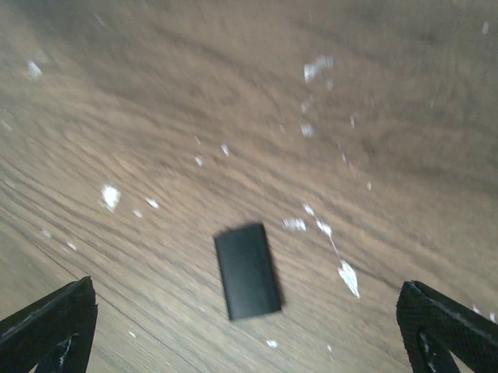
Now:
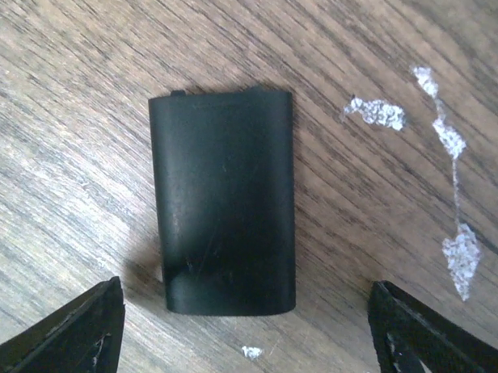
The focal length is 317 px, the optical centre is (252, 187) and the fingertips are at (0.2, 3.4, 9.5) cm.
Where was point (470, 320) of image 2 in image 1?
[364, 307]
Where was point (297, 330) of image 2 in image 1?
[289, 327]
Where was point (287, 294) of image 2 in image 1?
[275, 303]
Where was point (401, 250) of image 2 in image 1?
[322, 278]
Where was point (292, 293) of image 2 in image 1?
[278, 302]
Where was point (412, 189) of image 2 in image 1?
[317, 251]
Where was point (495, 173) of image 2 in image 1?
[348, 238]
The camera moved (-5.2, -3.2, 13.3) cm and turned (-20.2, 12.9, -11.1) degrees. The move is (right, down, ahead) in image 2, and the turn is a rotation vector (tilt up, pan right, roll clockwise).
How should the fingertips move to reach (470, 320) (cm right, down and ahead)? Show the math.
In image 1: (364, 307)
Lens distortion: small
Corrected for the turn = (364, 307) rotated by (20.2, -12.9, 11.1) degrees = (271, 198)
Disparity in x = 271 - 470 = -199 px
Pixels from centre = 271 - 252 = 19 px
Depth = (focal length * move right - pixels from centre * move ahead) / disparity = (317 * (-5.2) - 19 * 13.3) / (-199) = (-1648.4 - 252.7) / (-199) = -1901.1 / (-199) = 9.6 cm
Right of the camera ~ 6.7 cm
Down from the camera ~ 4.1 cm
Offset = (right, down, depth) - fingertips = (6.7, 4.1, 9.6) - (0.2, 3.4, 9.5) = (6.5, 0.7, 0.1) cm
Would the fingertips close on that exact spot? no
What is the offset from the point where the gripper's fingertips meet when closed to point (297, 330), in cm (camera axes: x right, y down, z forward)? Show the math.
In image 1: (289, 327)
Lens distortion: small
Corrected for the turn = (289, 327) rotated by (20.2, -12.9, 11.1) degrees = (202, 205)
Disparity in y = 205 - 330 = -125 px
Pixels from centre = 205 - 187 = 18 px
Depth = (focal length * move down - pixels from centre * move ahead) / disparity = (317 * (-3.2) - 18 * 13.3) / (-125) = (-1014.4 - 239.4) / (-125) = -1253.8 / (-125) = 10.0 cm
Right of the camera = (x - centre x) * depth / focal length = (297 - 252) * 10.0 / 317 = 1.4 cm
Down from the camera = (y - centre y) * depth / focal length = (330 - 187) * 10.0 / 317 = 4.5 cm
Offset = (right, down, depth) - fingertips = (1.4, 4.5, 10.0) - (0.2, 3.4, 9.5) = (1.2, 1.1, 0.5) cm
Would the fingertips close on that exact spot? maybe
